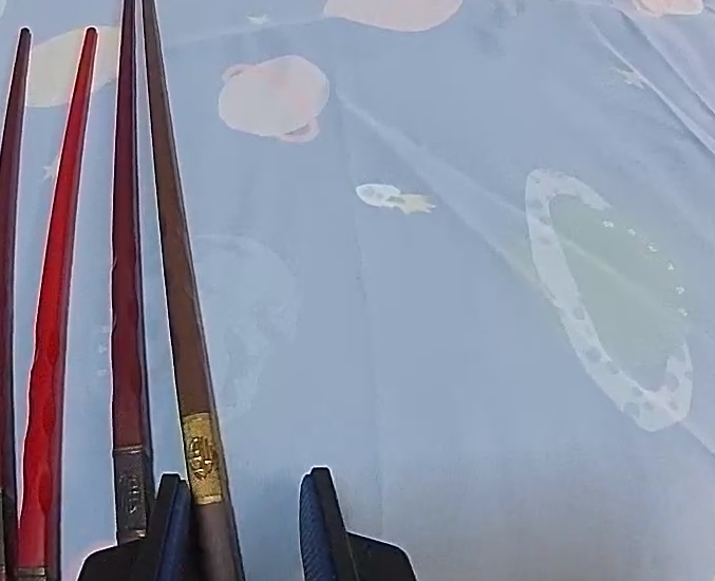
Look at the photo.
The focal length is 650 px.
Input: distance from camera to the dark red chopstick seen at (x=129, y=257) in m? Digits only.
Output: 0.161
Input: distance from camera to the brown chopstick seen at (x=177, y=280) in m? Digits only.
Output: 0.156
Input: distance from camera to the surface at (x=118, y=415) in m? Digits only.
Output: 0.134
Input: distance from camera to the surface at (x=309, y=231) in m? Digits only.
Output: 0.164
